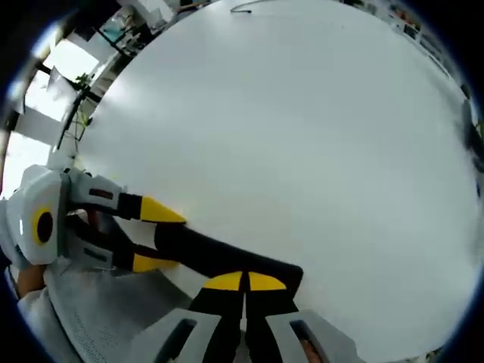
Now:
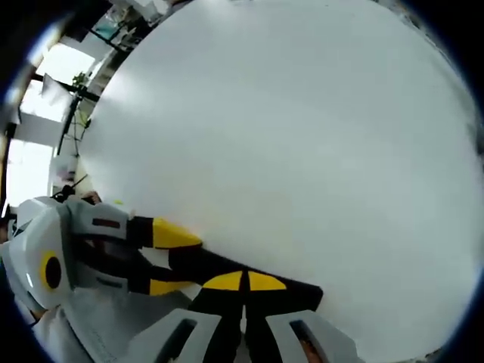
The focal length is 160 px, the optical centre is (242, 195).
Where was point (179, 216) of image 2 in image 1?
[168, 201]
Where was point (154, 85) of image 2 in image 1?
[154, 89]
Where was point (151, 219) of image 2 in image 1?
[140, 197]
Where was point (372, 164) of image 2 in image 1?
[345, 150]
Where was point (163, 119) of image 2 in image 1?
[160, 119]
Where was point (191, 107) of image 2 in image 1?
[185, 108]
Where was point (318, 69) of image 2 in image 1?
[297, 73]
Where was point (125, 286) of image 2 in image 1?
[109, 260]
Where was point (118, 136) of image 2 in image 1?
[117, 134]
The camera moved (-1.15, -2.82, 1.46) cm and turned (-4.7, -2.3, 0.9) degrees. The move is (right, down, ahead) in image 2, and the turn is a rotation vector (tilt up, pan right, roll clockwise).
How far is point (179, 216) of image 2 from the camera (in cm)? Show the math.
In image 1: (168, 201)
Lens distortion: too large to triangulate
Depth by eye ≈ 16.2 cm
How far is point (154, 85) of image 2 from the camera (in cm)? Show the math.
In image 1: (154, 89)
Lens distortion: too large to triangulate
Depth by eye ≈ 20.6 cm
